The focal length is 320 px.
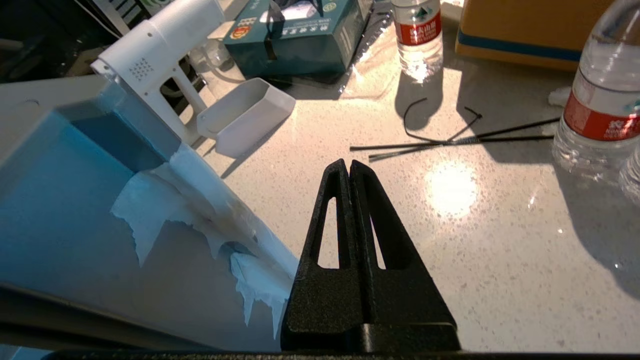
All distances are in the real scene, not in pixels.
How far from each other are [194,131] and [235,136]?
10.9cm

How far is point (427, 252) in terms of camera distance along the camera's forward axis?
0.367 m

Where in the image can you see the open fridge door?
(75,200)

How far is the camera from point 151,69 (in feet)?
1.556

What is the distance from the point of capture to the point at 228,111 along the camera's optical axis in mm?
583

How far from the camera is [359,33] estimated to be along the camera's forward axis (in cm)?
61.7

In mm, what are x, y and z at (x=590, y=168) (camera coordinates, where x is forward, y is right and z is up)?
(350, 298, 15)

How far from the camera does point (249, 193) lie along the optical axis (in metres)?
0.489

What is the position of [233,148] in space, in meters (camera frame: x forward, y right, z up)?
(0.549, -0.149, 0.056)

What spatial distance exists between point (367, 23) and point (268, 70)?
8.77 inches

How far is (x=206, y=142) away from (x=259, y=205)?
7.52 inches

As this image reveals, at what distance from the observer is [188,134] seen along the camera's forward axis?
0.587 meters

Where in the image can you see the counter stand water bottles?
[418, 35]

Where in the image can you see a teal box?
(295, 35)

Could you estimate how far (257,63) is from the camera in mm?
623

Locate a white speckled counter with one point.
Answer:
[500, 260]

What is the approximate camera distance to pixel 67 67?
70.9 cm
